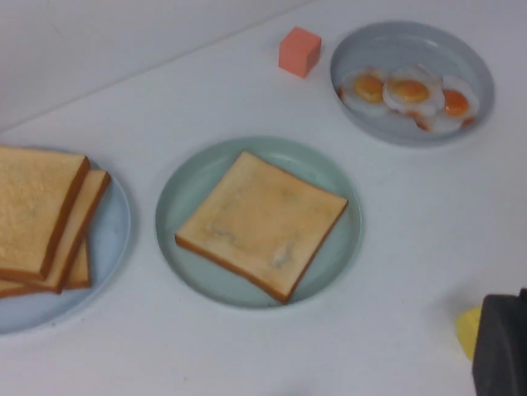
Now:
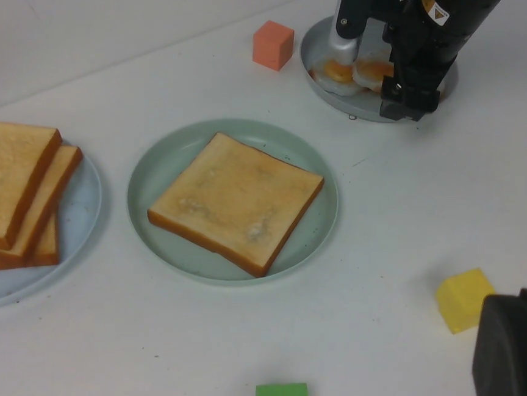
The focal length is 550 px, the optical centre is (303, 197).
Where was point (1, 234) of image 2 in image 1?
[36, 269]
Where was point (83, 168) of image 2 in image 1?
[112, 189]
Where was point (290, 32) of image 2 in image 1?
[318, 39]
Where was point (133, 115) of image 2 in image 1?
[159, 129]
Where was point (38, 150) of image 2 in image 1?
[68, 179]
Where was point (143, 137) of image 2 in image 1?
[169, 152]
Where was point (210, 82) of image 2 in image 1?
[234, 92]
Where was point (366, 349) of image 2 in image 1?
[386, 378]
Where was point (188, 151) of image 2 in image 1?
[213, 169]
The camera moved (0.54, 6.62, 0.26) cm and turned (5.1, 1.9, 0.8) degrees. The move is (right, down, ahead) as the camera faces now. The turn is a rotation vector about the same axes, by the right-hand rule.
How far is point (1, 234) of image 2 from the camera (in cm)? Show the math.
Same point in image 1: (36, 269)
Lens distortion: small
Without the rotation = (36, 269) rotated by (-5.1, -1.9, -0.8) degrees = (10, 325)
Shift in y = 325 - 234 = 91 px
Pixels from centre = 325 - 197 = 128 px
Depth = (focal length * move down - pixels from centre * move ahead) / shift = (550 * 6.62 - 128 * 0.26) / 91 = (3641 - 33.28) / 91 = 3607.72 / 91 = 39.6 cm
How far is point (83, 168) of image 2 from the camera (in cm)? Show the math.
Same point in image 1: (112, 189)
Lens distortion: small
Without the rotation = (112, 189) rotated by (-5.1, -1.9, -0.8) degrees = (91, 241)
Shift in y = 241 - 168 = 73 px
Pixels from centre = 241 - 197 = 44 px
Depth = (focal length * move down - pixels from centre * move ahead) / shift = (550 * 6.62 - 44 * 0.26) / 73 = (3641 - 11.44) / 73 = 3629.56 / 73 = 49.7 cm
